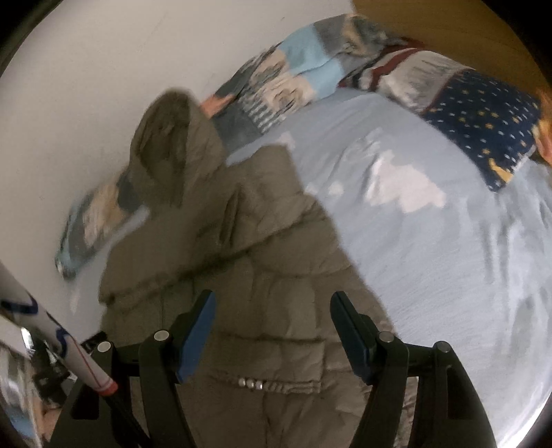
Input: how far away is the cloud-print sheet at [431, 241] from point [328, 267]
Output: ~13.6 centimetres
Input: how far away is point [448, 206] from point [370, 338]
Output: ~26.0 centimetres
Input: how far away is point [307, 280] from point [407, 215]
Output: ~15.9 centimetres
Input: how far away is point [137, 280] from point [350, 81]
Output: ~79.5 centimetres
Input: For point [137, 280] and point [448, 206], whose distance to the camera is larger?
Output: point [137, 280]
Input: At what distance from the camera does the cloud-print sheet at [431, 241] appear?
Output: ~20.3 centimetres
